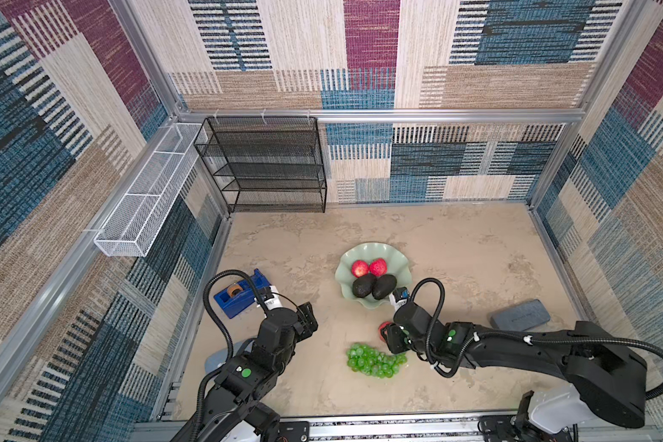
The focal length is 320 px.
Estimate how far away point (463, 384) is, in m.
0.829
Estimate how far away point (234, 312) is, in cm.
94.6
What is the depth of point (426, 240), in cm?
113.0
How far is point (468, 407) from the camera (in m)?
0.794
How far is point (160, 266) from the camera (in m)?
0.883
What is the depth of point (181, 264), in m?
0.983
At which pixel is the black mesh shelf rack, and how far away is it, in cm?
(261, 163), 113.2 cm
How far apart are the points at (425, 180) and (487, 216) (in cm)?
26.9
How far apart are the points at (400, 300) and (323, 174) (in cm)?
55.5
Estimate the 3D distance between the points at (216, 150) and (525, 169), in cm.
106.0
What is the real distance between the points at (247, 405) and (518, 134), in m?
1.063
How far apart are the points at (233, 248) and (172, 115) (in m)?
0.445
